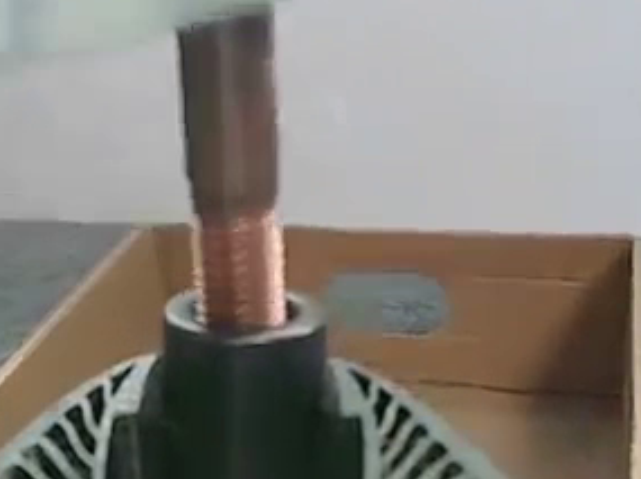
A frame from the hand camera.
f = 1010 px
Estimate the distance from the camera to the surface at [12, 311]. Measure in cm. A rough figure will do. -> Roughly 49 centimeters from the viewpoint.
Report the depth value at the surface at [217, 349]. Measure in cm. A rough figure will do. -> Close to 11 centimeters.
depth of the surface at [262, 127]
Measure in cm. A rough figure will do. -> Somewhere near 11 centimeters.
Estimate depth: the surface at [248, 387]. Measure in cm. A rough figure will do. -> I'd say 11 centimeters.
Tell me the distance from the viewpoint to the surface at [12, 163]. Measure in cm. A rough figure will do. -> Around 57 centimeters.
